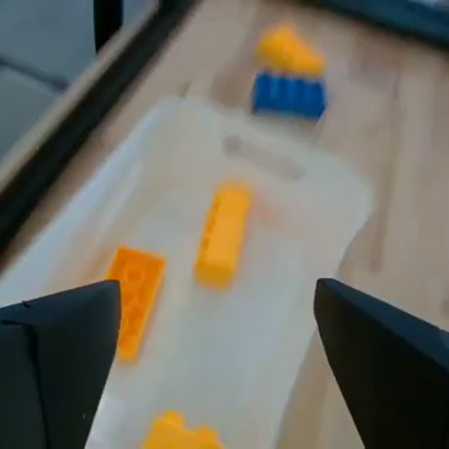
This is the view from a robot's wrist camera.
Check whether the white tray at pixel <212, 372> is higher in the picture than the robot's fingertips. No.
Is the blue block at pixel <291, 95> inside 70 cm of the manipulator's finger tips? Yes
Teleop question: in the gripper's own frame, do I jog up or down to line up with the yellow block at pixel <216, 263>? Down.
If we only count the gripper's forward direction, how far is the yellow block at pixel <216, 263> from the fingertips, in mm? Approximately 135 mm.
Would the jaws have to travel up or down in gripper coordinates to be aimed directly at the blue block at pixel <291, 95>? Up.
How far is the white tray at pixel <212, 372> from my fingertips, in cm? approx 14.8 cm
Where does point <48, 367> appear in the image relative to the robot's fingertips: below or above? Below.
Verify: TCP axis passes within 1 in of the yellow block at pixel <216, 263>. No
